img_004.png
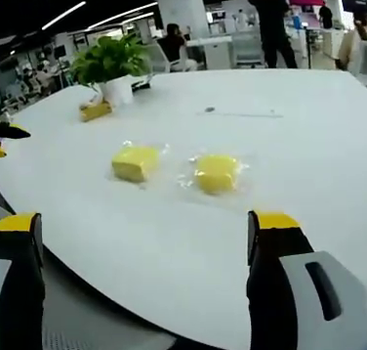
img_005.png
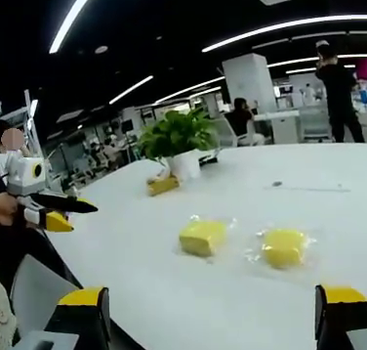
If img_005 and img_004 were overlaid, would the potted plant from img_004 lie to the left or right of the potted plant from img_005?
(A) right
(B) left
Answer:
B
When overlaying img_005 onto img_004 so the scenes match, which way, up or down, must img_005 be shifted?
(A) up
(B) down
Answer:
A
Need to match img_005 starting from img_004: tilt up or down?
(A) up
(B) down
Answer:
A
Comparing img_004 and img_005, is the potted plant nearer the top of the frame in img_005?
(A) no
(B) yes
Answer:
A
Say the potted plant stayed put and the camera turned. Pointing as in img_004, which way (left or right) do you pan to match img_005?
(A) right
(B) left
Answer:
B
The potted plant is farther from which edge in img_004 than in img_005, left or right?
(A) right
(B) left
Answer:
A
